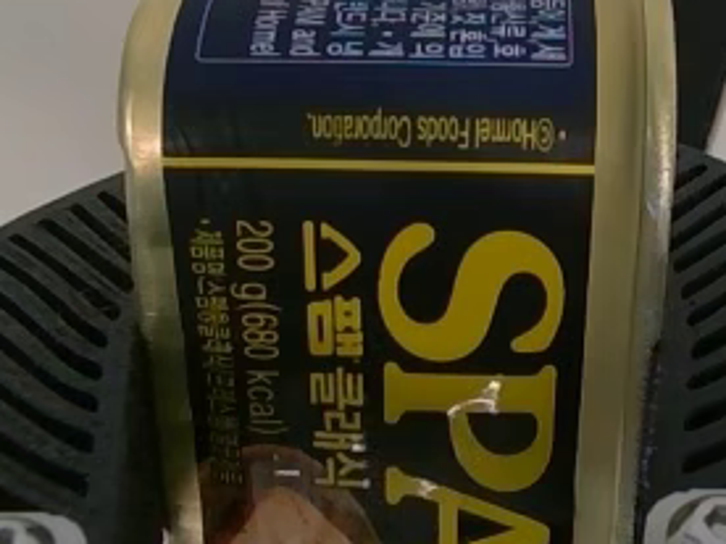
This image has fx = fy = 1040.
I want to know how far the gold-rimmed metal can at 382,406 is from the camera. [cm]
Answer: Approximately 9.5 centimeters.
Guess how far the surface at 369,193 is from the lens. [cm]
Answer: About 8.8 centimeters from the camera.
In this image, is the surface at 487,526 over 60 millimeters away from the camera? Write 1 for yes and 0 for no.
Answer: 1
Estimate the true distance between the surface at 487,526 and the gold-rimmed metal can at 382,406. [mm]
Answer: About 16 millimeters apart.
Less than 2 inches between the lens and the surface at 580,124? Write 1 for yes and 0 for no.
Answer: 0
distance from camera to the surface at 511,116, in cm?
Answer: It's 8.5 centimeters away.
